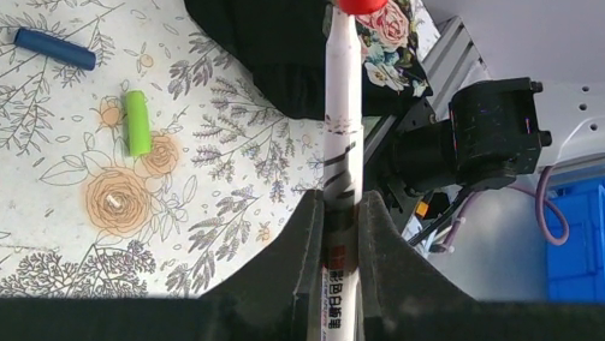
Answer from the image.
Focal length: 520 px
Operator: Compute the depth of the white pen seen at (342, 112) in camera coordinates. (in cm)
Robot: 12.0 centimeters or so.
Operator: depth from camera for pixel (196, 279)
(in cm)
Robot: Estimated at 34.3 centimeters.
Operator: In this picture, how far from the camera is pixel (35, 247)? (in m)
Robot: The camera is 0.283 meters from pixel (35, 247).
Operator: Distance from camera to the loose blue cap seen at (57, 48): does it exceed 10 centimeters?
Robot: Yes.
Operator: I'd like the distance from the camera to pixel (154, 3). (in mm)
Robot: Pixel (154, 3) sits about 368 millimeters away.
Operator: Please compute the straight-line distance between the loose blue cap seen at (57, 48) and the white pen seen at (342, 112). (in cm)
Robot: 24.3 centimeters or so.
